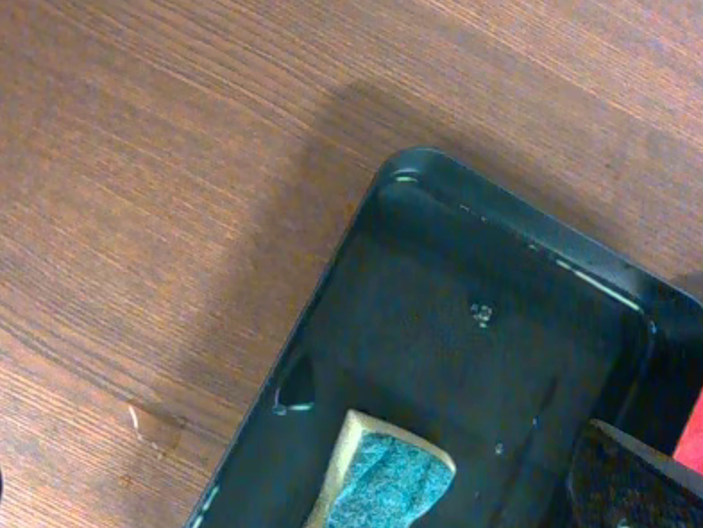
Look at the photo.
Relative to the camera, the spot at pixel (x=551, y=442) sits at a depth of 32.3 centimetres.
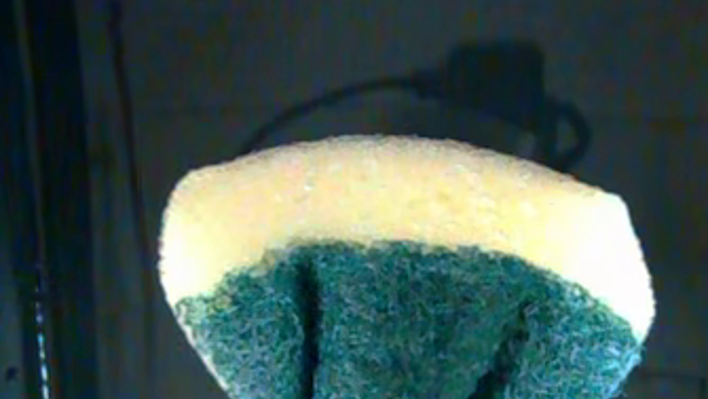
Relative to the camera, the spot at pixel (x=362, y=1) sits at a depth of 16.3 centimetres.
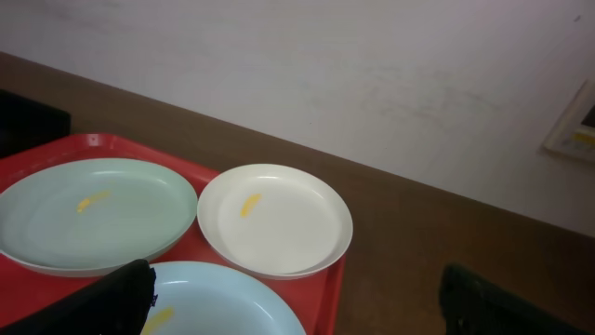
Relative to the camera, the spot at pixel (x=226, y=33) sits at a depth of 58.5 centimetres.
